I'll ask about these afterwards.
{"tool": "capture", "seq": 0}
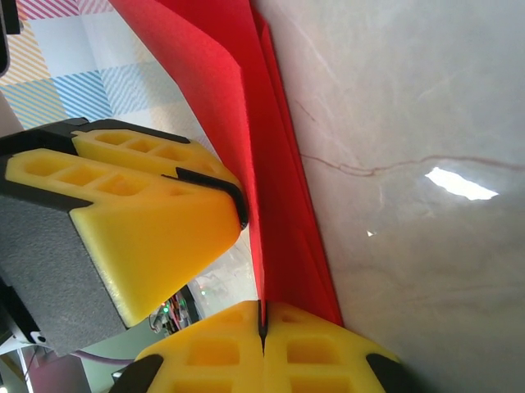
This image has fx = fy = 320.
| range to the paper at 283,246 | 7.9 cm |
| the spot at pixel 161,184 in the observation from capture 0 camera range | 8.8 cm |
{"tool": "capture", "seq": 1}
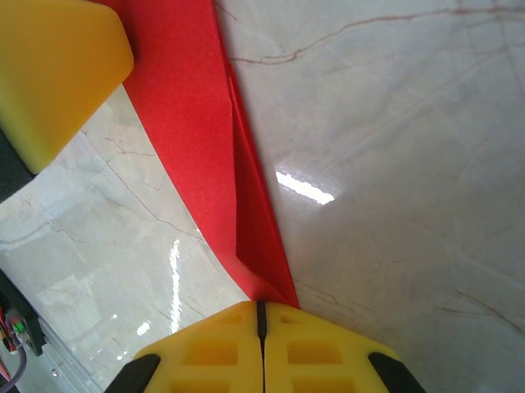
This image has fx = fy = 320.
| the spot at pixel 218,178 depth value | 8.4 cm |
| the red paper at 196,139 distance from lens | 8.3 cm |
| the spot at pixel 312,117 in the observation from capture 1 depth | 6.4 cm |
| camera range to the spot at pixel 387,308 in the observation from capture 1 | 6.9 cm |
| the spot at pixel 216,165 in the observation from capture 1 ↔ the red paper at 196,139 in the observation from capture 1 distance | 0.9 cm |
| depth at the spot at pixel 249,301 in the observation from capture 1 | 9.7 cm |
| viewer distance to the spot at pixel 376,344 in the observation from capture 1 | 6.5 cm |
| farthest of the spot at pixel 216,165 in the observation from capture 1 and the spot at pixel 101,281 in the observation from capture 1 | the spot at pixel 101,281 in the observation from capture 1 |
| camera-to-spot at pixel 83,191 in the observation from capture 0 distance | 7.9 cm |
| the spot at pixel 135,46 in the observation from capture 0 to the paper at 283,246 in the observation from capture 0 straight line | 17.0 cm |
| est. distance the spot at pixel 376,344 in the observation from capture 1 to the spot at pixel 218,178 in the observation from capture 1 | 5.2 cm |
